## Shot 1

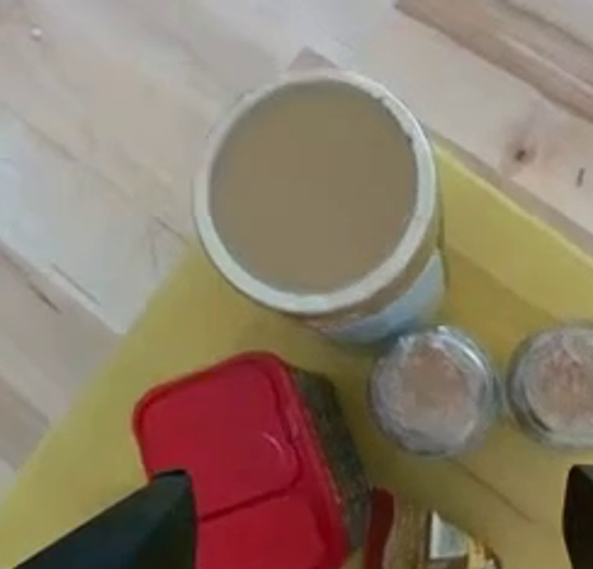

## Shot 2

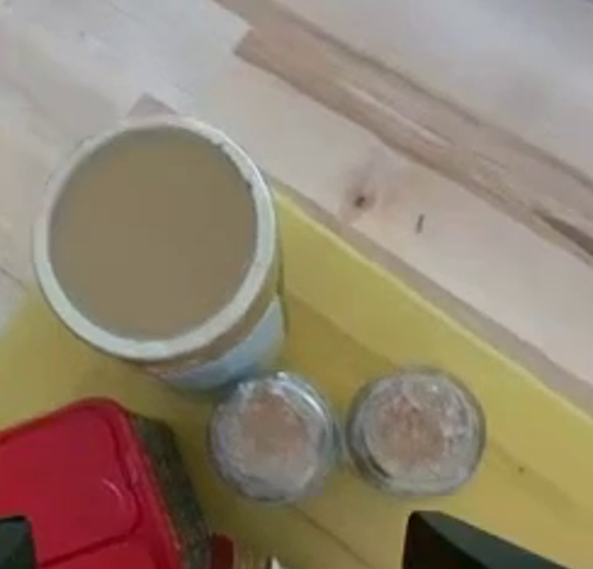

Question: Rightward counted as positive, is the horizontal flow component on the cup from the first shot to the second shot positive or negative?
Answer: Negative

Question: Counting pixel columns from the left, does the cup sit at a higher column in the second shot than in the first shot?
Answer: No

